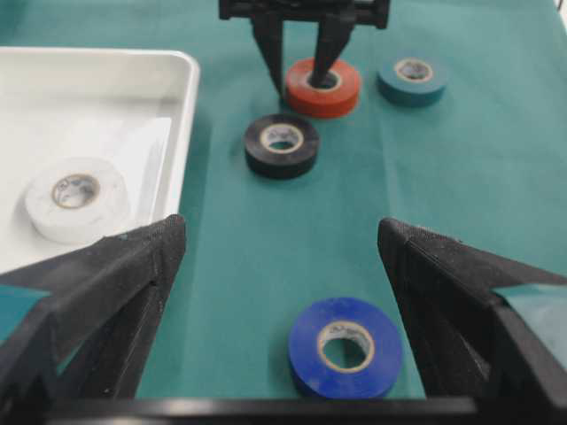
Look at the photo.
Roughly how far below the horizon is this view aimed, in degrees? ~50°
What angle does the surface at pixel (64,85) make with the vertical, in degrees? ~21°
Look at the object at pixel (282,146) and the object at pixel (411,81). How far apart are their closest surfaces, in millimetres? ~100 millimetres
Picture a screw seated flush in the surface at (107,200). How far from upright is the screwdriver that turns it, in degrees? ~6°
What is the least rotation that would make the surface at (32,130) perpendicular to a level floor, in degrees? ~89°
